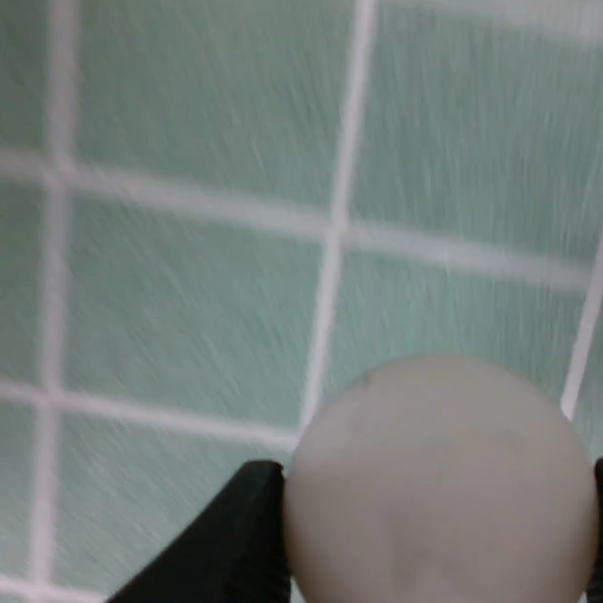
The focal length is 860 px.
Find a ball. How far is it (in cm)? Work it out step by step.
Location: (441, 487)
Edge pixels: (284, 491), (594, 491)
Size in pixels = 594 - 284 = 310 px
True size ~ 3.7 cm
Distance from the camera = focal length * true size / size in pixels = 860 * 3.7 / 310 = 10.3 cm
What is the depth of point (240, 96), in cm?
13.7
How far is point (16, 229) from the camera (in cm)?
14.3
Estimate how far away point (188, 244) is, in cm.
14.5
